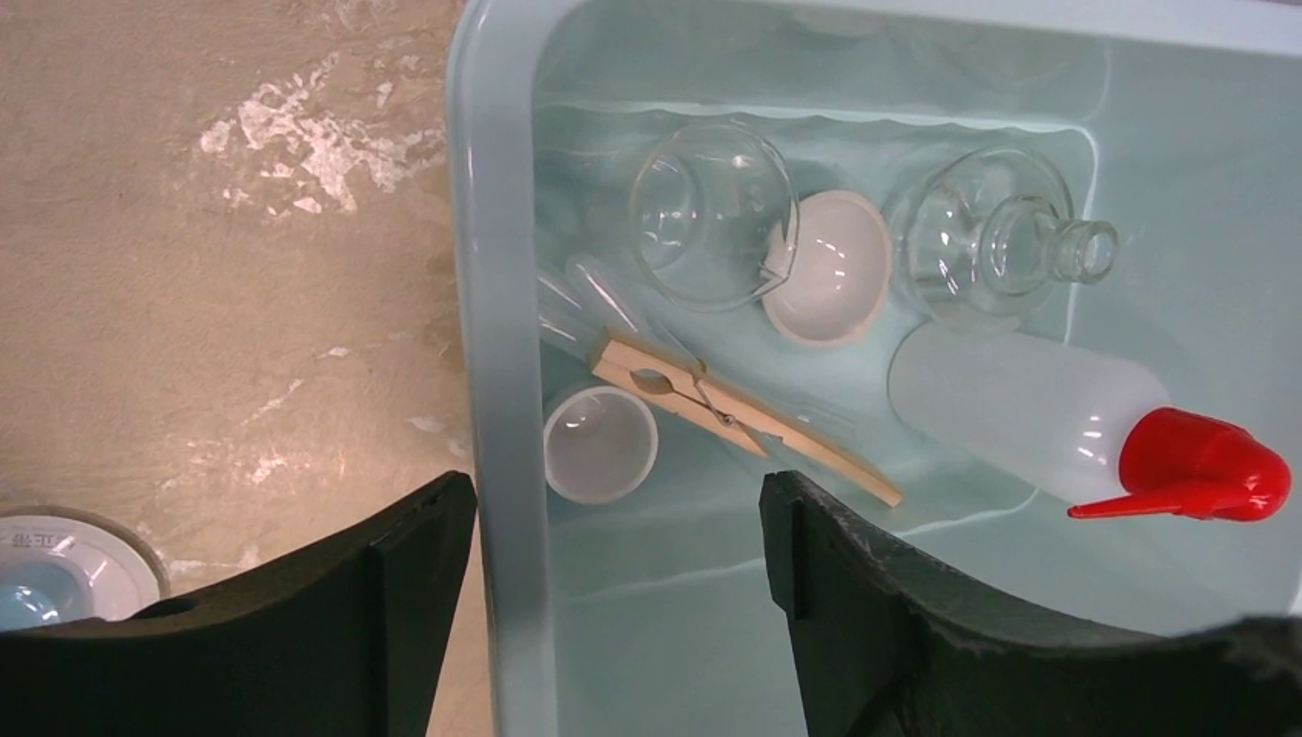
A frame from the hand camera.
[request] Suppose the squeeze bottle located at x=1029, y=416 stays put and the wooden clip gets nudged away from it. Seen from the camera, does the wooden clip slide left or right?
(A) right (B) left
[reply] (B)
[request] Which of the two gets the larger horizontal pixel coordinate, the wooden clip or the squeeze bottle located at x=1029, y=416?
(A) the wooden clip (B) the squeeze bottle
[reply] (B)
